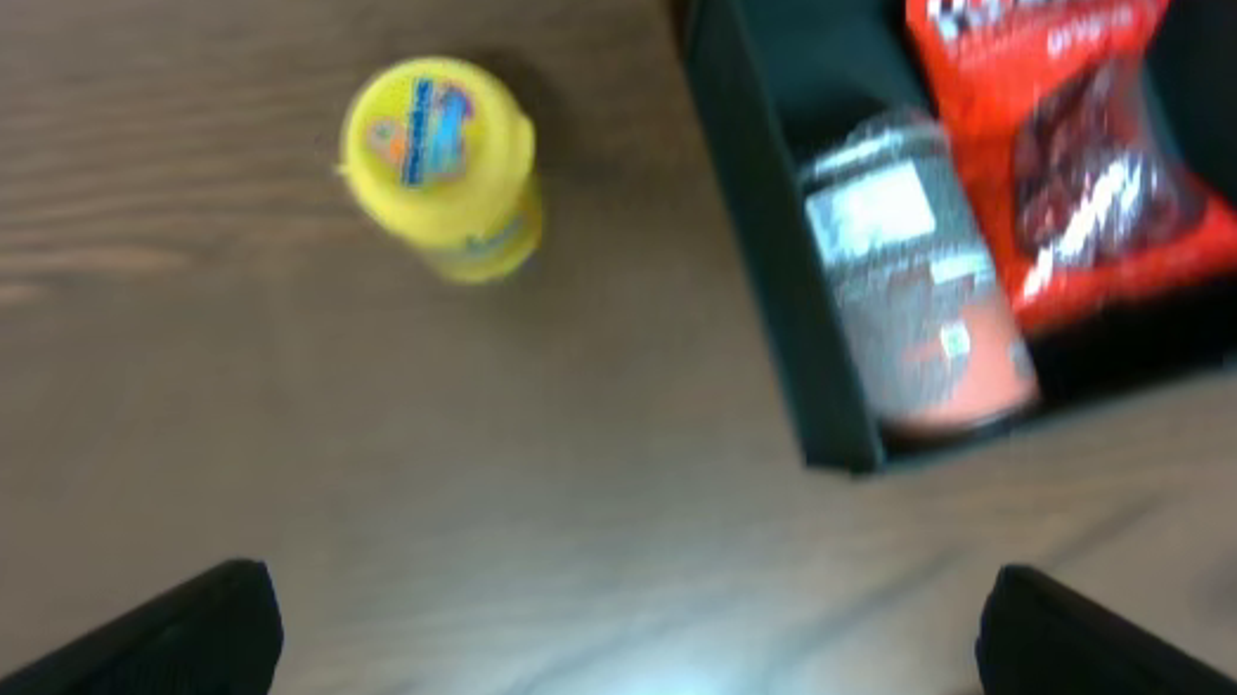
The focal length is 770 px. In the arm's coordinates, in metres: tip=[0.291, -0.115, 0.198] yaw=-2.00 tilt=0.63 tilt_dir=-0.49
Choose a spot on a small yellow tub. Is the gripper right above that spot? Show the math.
Small yellow tub: at (441, 169)
Going straight down, the gripper lands at: (593, 508)
Gap right in the picture ≈ -0.048 m
Gap up in the picture ≈ 0.105 m
Picture right, in the arm's axes = (cos(yaw), sin(yaw)) = (cos(-2.00), sin(-2.00)) = (-0.416, -0.909)
Picture up, in the arm's axes = (-sin(yaw), cos(yaw)) = (0.909, -0.416)
Move = gap right × picture right + gap up × picture up = -0.048 × (-0.416, -0.909) + 0.105 × (0.909, -0.416) = (0.115, 0.000) m
Goal = tip + move = (0.291, -0.115) + (0.115, 0.000) = (0.406, -0.115) m
Distance to move = √(0.115² + 0.000²) = 0.115 m
Lined up (within 0.02 m)? 0.115 ≥ 0.02, so no
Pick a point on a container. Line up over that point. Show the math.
Container: at (758, 239)
Going straight down, the gripper lands at: (593, 508)
Gap right in the picture ≈ 0.061 m
Gap up in the picture ≈ 0.104 m
Picture right, in the arm's axes = (cos(yaw), sin(yaw)) = (cos(-2.00), sin(-2.00)) = (-0.416, -0.909)
Picture up, in the arm's axes = (-sin(yaw), cos(yaw)) = (0.909, -0.416)
Move = gap right × picture right + gap up × picture up = 0.061 × (-0.416, -0.909) + 0.104 × (0.909, -0.416) = (0.069, -0.099) m
Goal = tip + move = (0.291, -0.115) + (0.069, -0.099) = (0.360, -0.214) m
Distance to move = √(0.069² + (-0.099)²) = 0.121 m
Lined up to begin with (within 0.02 m)? 0.121 ≥ 0.02, so no
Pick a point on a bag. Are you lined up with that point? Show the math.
Bag: at (1072, 109)
Going straight down, the gripper lands at: (593, 508)
Gap right in the picture ≈ 0.172 m
Gap up in the picture ≈ 0.147 m
Picture right, in the arm's axes = (cos(yaw), sin(yaw)) = (cos(-2.00), sin(-2.00)) = (-0.416, -0.909)
Picture up, in the arm's axes = (-sin(yaw), cos(yaw)) = (0.909, -0.416)
Move = gap right × picture right + gap up × picture up = 0.172 × (-0.416, -0.909) + 0.147 × (0.909, -0.416) = (0.062, -0.217) m
Goal = tip + move = (0.291, -0.115) + (0.062, -0.217) = (0.353, -0.332) m
Distance to move = √(0.062² + (-0.217)²) = 0.226 m
Lined up (within 0.02 m)? 0.226 ≥ 0.02, so no
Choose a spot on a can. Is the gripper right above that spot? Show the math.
Can: at (916, 287)
Going straight down, the gripper lands at: (593, 508)
Gap right in the picture ≈ 0.104 m
Gap up in the picture ≈ 0.076 m
Picture right, in the arm's axes = (cos(yaw), sin(yaw)) = (cos(-2.00), sin(-2.00)) = (-0.416, -0.909)
Picture up, in the arm's axes = (-sin(yaw), cos(yaw)) = (0.909, -0.416)
Move = gap right × picture right + gap up × picture up = 0.104 × (-0.416, -0.909) + 0.076 × (0.909, -0.416) = (0.026, -0.126) m
Goal = tip + move = (0.291, -0.115) + (0.026, -0.126) = (0.317, -0.241) m
Distance to move = √(0.026² + (-0.126)²) = 0.129 m
Lined up (within 0.02 m)? 0.129 ≥ 0.02, so no
